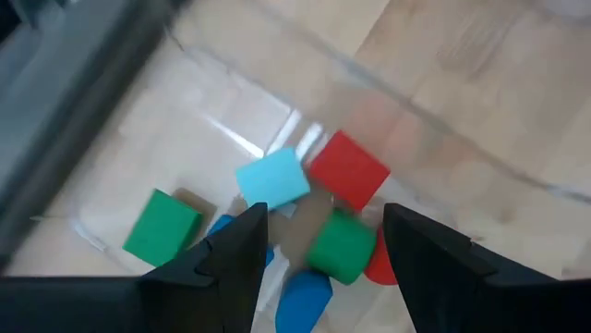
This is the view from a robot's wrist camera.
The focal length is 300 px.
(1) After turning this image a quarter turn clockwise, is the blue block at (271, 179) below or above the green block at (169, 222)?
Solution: Below
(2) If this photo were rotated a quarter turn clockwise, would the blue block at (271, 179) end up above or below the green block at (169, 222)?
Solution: Below
